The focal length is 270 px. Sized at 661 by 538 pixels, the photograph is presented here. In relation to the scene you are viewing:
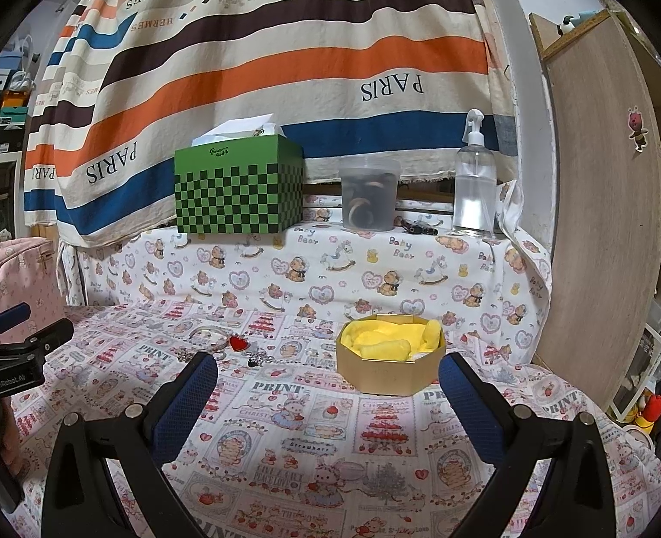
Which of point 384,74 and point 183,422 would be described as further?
point 384,74

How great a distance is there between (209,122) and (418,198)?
418 millimetres

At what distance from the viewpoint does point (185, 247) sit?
0.401 m

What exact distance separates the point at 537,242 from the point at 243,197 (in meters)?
0.457

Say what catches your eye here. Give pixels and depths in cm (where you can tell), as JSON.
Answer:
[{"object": "spray bottle", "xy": [475, 185], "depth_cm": 36.0}, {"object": "wooden panel", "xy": [605, 200]}]

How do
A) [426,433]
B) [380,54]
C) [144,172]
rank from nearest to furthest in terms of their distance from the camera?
[426,433] < [380,54] < [144,172]

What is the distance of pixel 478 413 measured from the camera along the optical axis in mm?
66

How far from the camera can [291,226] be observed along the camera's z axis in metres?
0.389

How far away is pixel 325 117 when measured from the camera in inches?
15.74

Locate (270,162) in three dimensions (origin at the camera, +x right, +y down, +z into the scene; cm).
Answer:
(-7.7, -13.8, 31.9)

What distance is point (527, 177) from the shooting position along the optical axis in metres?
0.371

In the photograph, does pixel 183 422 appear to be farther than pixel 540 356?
No

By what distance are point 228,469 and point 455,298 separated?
0.352 meters

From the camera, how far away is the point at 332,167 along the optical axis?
43.5cm

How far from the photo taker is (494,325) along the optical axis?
1.083 ft

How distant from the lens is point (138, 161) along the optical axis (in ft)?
1.157

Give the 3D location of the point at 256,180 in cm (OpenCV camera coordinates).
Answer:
(-9.8, -11.8, 32.9)

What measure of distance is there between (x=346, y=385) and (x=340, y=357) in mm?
32
